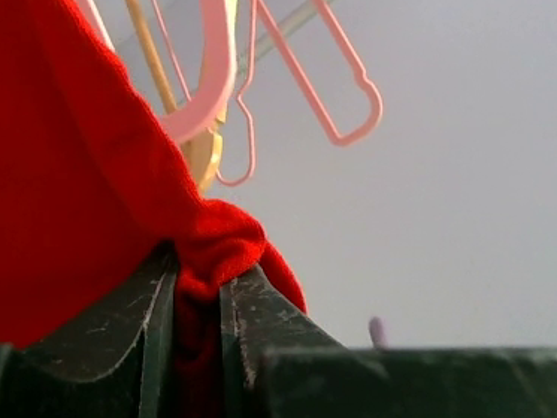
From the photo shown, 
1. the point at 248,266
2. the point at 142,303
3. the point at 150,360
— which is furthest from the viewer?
the point at 248,266

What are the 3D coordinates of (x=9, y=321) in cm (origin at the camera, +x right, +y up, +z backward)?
(-6.6, -2.8, -13.8)

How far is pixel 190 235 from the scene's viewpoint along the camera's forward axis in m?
0.117

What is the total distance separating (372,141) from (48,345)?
2.435 ft

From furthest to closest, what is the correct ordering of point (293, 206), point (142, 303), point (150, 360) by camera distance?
1. point (293, 206)
2. point (142, 303)
3. point (150, 360)

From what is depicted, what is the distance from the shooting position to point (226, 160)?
87.2 cm

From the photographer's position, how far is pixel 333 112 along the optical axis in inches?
32.11

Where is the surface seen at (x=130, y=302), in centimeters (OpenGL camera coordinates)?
(-2.5, -1.6, -9.6)

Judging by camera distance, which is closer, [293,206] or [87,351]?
[87,351]

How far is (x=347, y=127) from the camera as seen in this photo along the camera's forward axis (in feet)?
2.652

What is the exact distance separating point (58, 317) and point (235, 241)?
0.170ft

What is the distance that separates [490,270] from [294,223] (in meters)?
0.259

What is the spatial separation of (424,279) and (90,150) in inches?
27.27

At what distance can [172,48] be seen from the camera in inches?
34.84

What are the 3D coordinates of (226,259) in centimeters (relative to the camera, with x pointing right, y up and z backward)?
(-1.1, -1.0, -11.8)

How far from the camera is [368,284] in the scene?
0.797m

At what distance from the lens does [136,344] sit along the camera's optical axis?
0.078 metres

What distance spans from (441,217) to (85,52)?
2.267ft

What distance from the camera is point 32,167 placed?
0.134 metres

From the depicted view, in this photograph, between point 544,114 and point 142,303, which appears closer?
point 142,303

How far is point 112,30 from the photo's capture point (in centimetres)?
89.1

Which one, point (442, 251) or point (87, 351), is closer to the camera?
point (87, 351)

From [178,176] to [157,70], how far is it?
0.323 m
